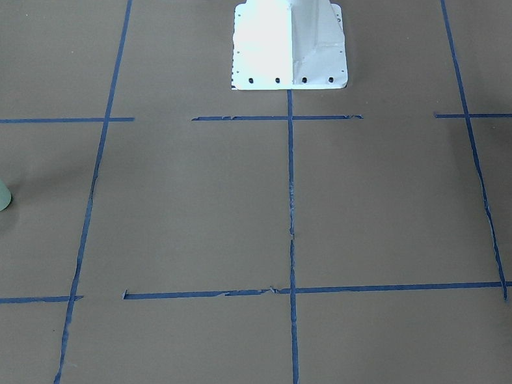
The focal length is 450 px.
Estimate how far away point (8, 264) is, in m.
0.836
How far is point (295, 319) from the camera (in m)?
0.813
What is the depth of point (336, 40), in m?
1.064
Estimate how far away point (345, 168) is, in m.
0.952
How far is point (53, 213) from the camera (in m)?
0.881
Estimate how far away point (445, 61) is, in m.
1.079
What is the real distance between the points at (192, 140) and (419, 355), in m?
0.636
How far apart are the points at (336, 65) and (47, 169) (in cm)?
66.5
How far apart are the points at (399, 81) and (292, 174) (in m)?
0.360
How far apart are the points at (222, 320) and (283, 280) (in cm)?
13.2
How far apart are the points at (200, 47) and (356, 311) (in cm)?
72.7
